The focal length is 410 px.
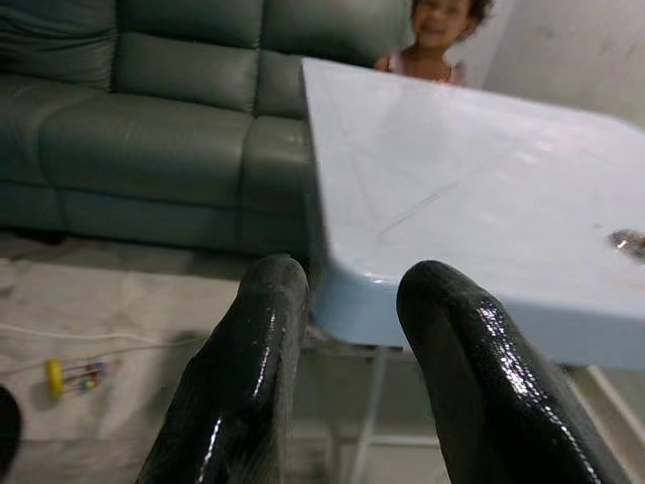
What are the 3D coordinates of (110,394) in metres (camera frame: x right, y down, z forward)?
(-0.475, 0.338, 0.882)

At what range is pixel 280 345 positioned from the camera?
0.213ft

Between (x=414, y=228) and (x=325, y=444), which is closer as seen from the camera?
(x=414, y=228)

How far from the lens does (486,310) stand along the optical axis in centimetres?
7.2

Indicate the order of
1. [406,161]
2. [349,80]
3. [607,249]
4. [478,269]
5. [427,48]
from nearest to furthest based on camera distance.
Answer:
[478,269], [607,249], [406,161], [349,80], [427,48]

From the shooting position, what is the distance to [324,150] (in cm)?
37.3

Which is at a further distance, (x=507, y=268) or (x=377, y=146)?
(x=377, y=146)

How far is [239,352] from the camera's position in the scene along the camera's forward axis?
61 mm

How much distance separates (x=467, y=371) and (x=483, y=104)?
0.86 metres

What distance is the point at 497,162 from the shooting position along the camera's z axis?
0.46m

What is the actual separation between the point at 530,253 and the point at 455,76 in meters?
0.85

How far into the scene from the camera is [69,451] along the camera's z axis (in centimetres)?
79.2

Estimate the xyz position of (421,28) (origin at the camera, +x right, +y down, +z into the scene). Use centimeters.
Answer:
(21.2, -47.9, 92.7)

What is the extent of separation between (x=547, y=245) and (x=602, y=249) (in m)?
0.05

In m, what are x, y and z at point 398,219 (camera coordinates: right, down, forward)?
(0.048, -0.014, 0.278)

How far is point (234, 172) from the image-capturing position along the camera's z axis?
3.596 ft

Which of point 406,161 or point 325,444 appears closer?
point 406,161

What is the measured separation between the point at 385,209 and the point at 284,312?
0.737ft

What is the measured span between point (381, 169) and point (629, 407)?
1.10m

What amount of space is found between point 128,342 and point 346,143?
0.85 meters

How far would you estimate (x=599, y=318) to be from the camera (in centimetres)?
22.3

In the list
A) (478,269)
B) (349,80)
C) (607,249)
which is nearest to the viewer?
(478,269)

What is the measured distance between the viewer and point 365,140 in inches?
16.85
